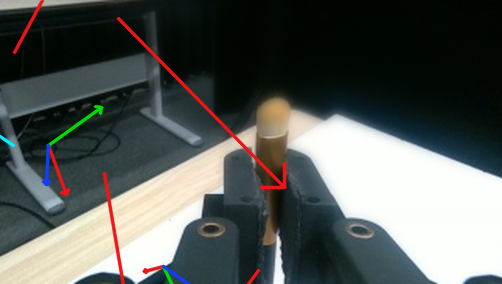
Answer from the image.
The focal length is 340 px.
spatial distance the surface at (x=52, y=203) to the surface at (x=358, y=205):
1263 mm
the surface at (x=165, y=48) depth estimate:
2208 mm
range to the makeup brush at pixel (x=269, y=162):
94 mm
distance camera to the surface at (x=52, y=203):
1280 mm
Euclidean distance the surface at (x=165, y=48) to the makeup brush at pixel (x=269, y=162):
2274 mm
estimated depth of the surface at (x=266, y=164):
94 mm
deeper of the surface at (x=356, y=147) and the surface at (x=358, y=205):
the surface at (x=356, y=147)
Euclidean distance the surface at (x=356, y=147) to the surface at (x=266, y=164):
482 mm
